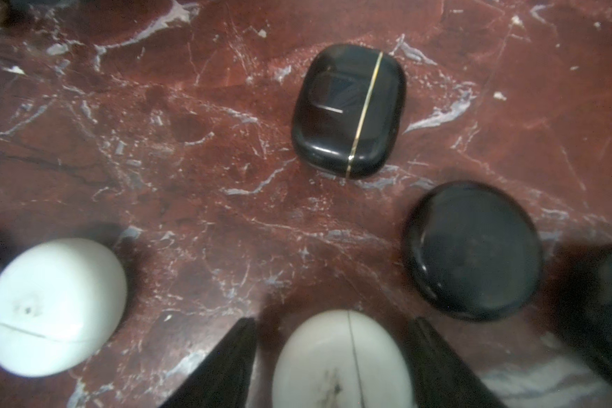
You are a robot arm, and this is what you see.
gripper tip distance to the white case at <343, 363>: 18 millimetres
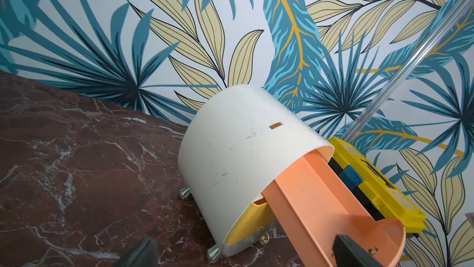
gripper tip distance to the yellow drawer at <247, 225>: 160 millimetres
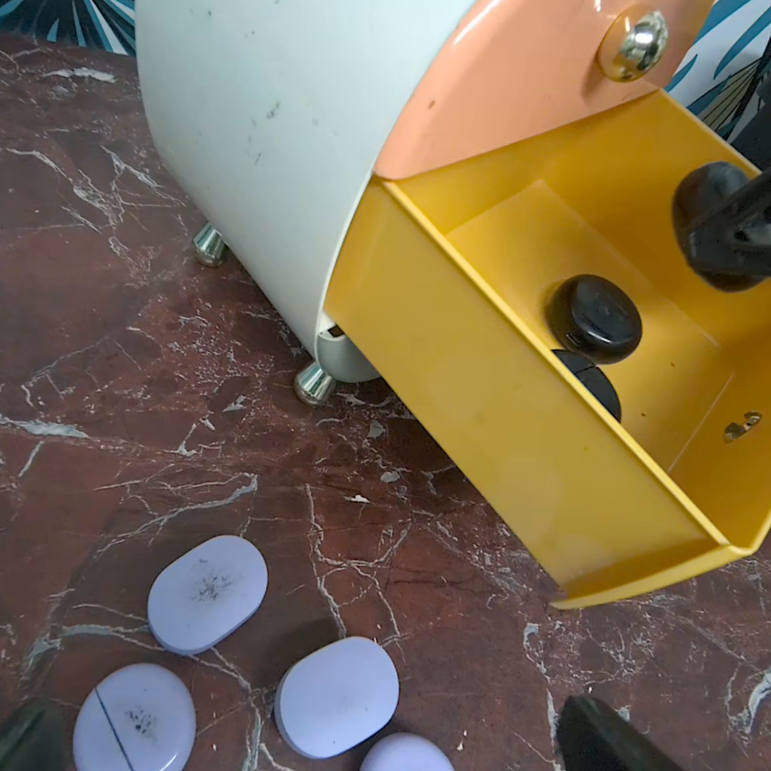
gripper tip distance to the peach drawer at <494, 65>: 186 millimetres
